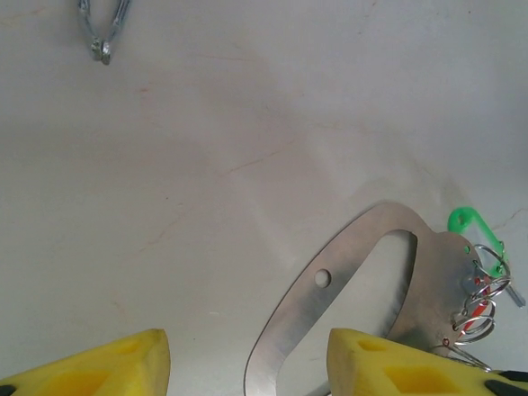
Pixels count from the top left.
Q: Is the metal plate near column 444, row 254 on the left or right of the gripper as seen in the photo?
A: right
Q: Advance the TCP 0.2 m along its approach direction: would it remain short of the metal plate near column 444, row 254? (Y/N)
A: N
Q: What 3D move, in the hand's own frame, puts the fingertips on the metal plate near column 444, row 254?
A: right by 0.107 m / down by 0.029 m / forward by 0.094 m
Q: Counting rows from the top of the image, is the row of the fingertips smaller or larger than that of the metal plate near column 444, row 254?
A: larger
